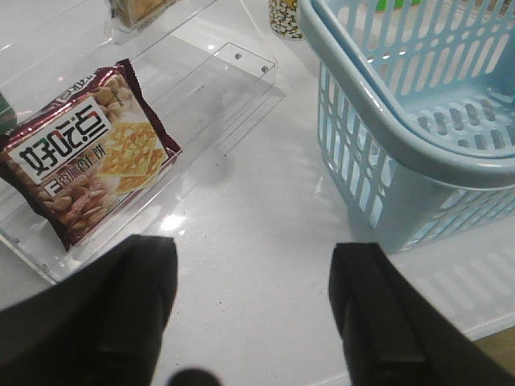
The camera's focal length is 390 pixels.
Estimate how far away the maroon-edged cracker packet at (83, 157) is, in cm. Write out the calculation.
Actual span ≈ 13.6 cm
Endpoints: (25, 198), (151, 109)
Span in the image = √((151 − 25)² + (198 − 109)²) = 154 px
Depth = focal length × actual span ÷ span in the image = 390 × 13.6 ÷ 154 = 34.4 cm
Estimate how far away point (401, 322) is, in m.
0.08
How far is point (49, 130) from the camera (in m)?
0.32
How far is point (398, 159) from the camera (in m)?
0.23
